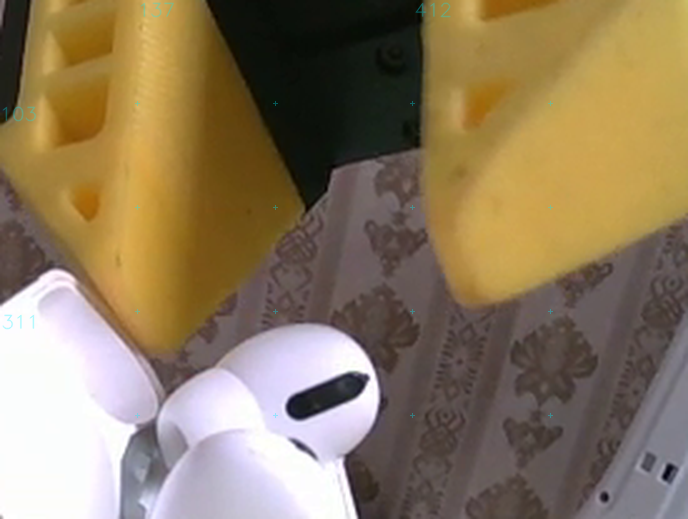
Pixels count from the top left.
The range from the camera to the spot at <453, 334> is 0.76 metres.
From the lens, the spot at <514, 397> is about 0.78 metres away.
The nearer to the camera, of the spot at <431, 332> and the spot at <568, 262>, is the spot at <568, 262>.
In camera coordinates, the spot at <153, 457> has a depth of 0.08 metres.
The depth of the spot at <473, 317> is 0.76 metres.
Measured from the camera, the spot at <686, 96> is 0.11 metres away.
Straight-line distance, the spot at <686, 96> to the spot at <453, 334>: 0.66 metres.
